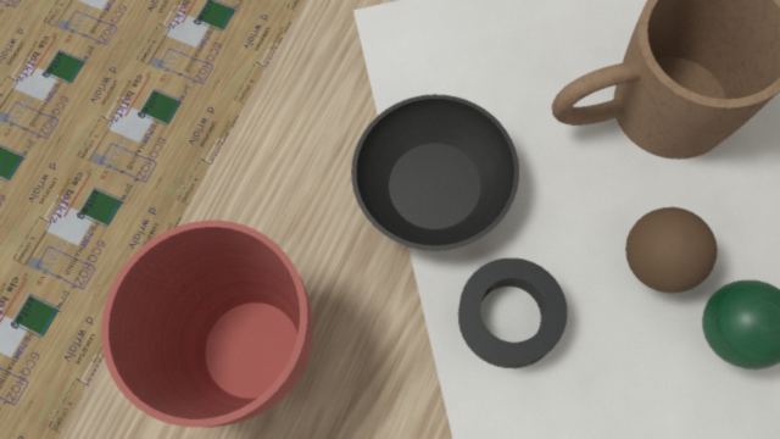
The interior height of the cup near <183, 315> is 0.087 metres.
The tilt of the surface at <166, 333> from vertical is 12 degrees.
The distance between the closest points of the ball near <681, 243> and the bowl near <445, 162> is 0.059 metres.
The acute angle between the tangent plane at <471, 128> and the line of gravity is 37 degrees.
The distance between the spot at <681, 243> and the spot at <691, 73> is 0.121 metres.
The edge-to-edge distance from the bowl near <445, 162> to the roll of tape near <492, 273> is 0.013 metres.
